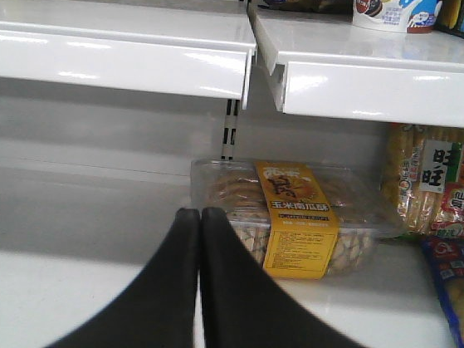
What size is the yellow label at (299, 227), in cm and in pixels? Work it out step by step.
Physical size ≈ 15.4 cm
Opposite edges: (294, 163), (303, 277)
Size in pixels = √((303 - 294)² + (277 - 163)²) = 114 px
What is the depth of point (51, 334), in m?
0.403
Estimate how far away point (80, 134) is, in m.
0.670
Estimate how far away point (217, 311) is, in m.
0.071
